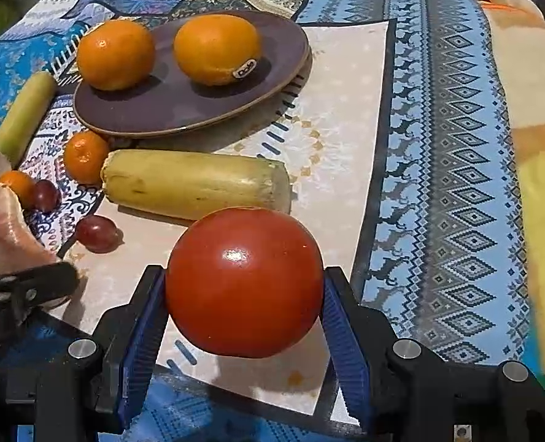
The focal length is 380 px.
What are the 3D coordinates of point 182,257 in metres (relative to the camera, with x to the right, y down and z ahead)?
(-0.026, 0.011, 0.109)

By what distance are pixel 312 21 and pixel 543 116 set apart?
0.708ft

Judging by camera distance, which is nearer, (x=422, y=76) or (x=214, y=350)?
(x=214, y=350)

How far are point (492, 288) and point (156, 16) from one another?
0.433 metres

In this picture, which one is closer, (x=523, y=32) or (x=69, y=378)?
(x=69, y=378)

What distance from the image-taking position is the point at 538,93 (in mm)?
210

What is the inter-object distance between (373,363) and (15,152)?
12.56 inches

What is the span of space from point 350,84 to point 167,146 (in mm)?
132

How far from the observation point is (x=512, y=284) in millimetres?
152

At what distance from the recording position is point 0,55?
0.377 m

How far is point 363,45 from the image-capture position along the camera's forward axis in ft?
0.874

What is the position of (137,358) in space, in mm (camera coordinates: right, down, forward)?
(-31, 33, 81)

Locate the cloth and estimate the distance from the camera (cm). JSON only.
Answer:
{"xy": [436, 159], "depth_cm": 20.2}

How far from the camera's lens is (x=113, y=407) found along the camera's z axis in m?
0.065

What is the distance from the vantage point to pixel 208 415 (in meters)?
0.147

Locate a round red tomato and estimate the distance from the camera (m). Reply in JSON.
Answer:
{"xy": [244, 282], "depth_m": 0.101}

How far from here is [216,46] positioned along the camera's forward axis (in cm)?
23.2

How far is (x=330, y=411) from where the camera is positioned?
0.478 feet

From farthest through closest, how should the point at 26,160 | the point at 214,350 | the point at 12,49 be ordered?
the point at 12,49 > the point at 26,160 > the point at 214,350
